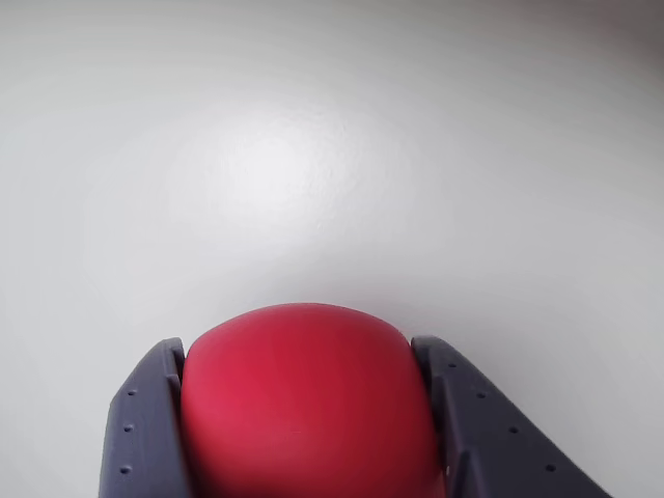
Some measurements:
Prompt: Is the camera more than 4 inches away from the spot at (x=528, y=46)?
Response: Yes

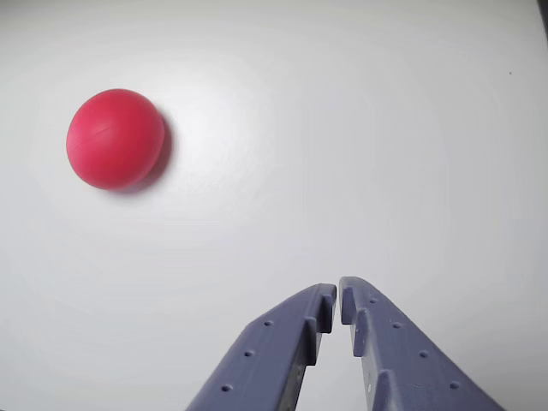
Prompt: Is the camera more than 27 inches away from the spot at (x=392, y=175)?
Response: No

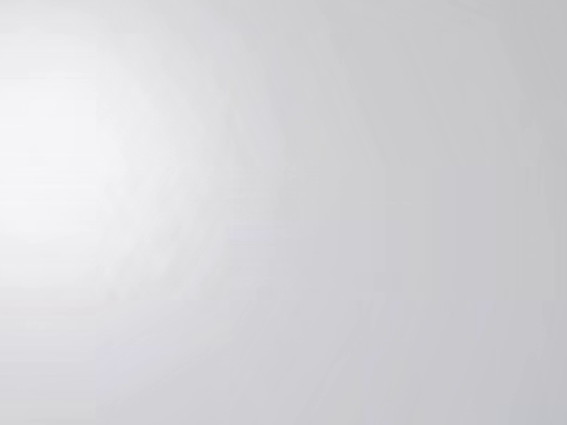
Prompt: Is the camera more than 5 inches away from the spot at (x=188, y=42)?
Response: Yes

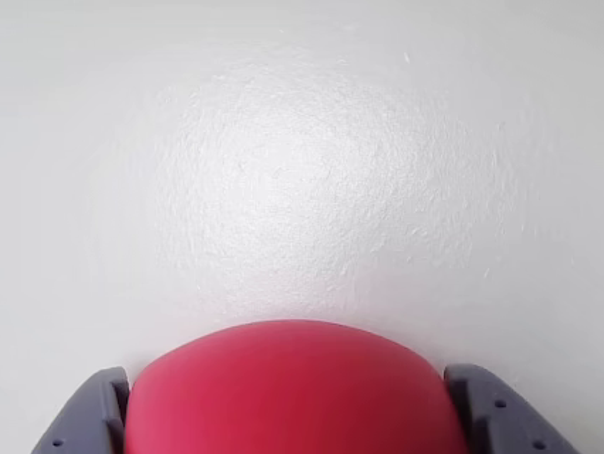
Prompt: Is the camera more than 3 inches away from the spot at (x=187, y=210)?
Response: Yes

